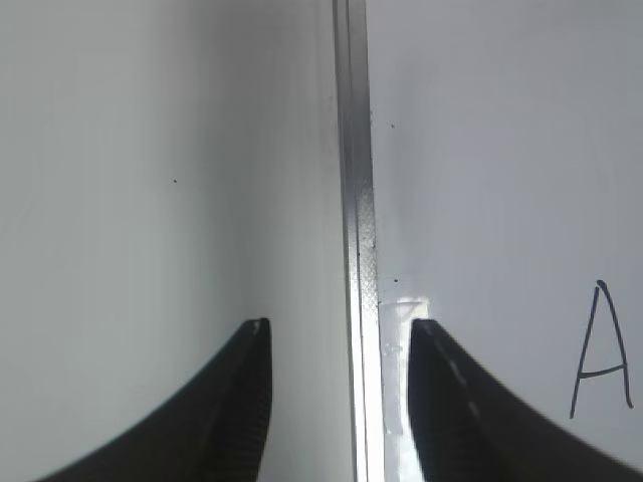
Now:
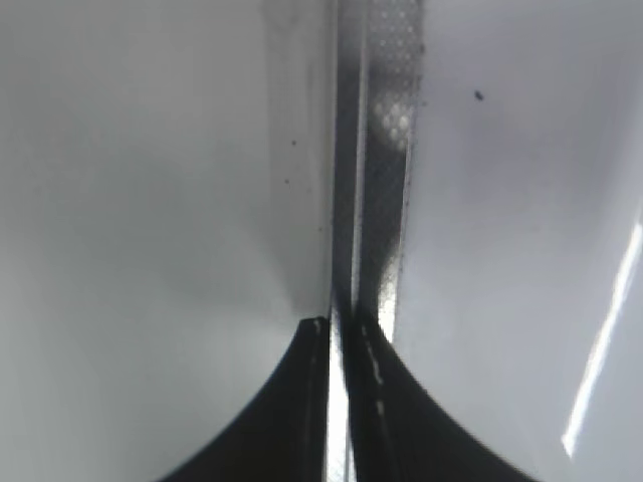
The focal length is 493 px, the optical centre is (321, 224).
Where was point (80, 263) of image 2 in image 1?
[243, 194]
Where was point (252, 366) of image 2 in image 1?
[309, 244]
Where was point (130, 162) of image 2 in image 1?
[265, 152]
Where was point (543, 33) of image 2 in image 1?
[409, 98]
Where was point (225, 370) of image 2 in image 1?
[297, 246]
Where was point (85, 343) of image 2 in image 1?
[240, 232]
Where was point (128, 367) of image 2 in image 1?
[256, 245]
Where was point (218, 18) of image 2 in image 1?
[298, 100]
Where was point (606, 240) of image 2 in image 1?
[452, 175]
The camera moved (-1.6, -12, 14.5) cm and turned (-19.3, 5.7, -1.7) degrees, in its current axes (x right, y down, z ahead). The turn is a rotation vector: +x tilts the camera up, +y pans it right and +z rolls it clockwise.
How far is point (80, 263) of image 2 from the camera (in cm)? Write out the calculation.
Same point in image 1: (243, 194)
Lens distortion: small
Without the rotation = (243, 194) rotated by (19.3, -5.7, 1.7) degrees = (186, 11)
Parallax in y = 11 - 263 = -252 px
Pixels from centre = 11 - 224 = -213 px
Depth = (focal length * move down - pixels from centre * move ahead) / parallax = (493 * (-12) - (-213) * 14.5) / (-252) = (-5916 - (-3088.5)) / (-252) = -2827.5 / (-252) = 11.2 cm
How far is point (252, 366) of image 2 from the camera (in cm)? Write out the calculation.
Same point in image 1: (309, 244)
Lens distortion: small
Without the rotation = (309, 244) rotated by (19.3, -5.7, 1.7) degrees = (259, 72)
Parallax in y = 72 - 366 = -294 px
Pixels from centre = 72 - 224 = -152 px
Depth = (focal length * move down - pixels from centre * move ahead) / parallax = (493 * (-12) - (-152) * 14.5) / (-294) = (-5916 - (-2204)) / (-294) = -3712 / (-294) = 12.6 cm
